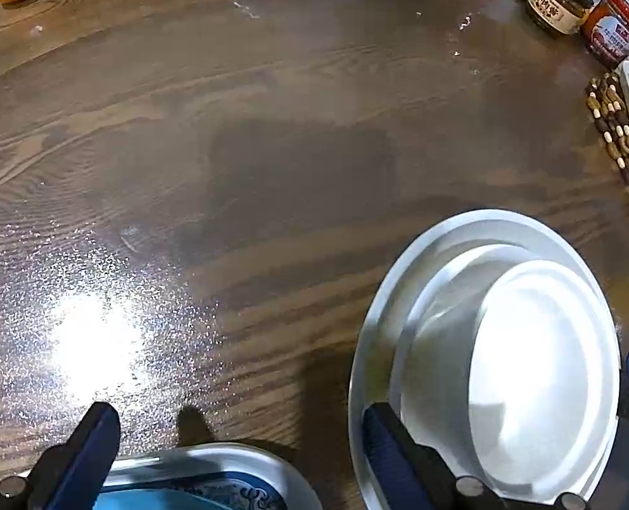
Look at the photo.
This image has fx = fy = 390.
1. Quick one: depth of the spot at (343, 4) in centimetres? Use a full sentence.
From where the picture was taken, the spot at (343, 4) is about 25.5 cm away.
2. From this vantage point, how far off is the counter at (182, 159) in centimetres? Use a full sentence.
The range from the camera to the counter at (182, 159) is 18.7 cm.
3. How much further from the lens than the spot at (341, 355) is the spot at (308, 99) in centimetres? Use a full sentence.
Relative to the spot at (341, 355), the spot at (308, 99) is further back by 4.3 cm.
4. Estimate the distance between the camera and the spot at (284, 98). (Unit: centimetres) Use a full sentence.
From the viewpoint of this photo, the spot at (284, 98) is 21.1 cm away.
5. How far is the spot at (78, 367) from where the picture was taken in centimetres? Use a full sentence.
The estimated depth of the spot at (78, 367) from the camera is 14.6 cm.
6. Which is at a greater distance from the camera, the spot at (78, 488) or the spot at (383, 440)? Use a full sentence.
Of the spot at (78, 488) and the spot at (383, 440), the camera is farther from the spot at (383, 440).
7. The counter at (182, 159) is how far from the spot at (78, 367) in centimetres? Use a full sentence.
The straight-line distance between the spot at (78, 367) and the counter at (182, 159) is 11.4 cm.
